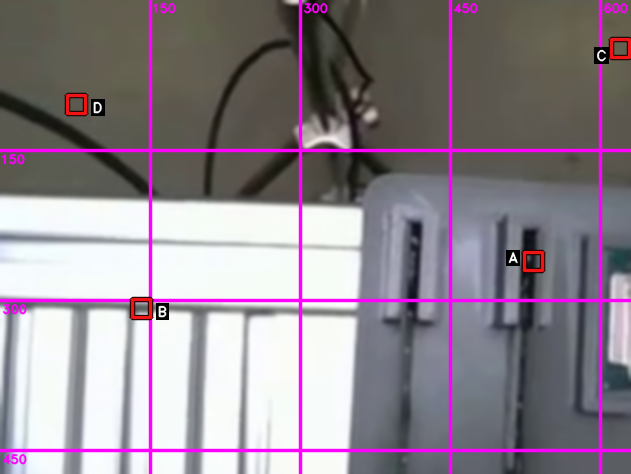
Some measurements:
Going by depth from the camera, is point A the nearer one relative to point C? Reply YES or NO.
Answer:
YES
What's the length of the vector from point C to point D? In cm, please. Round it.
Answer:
71
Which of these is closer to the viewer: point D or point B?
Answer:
point B
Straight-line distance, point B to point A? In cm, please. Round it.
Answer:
13
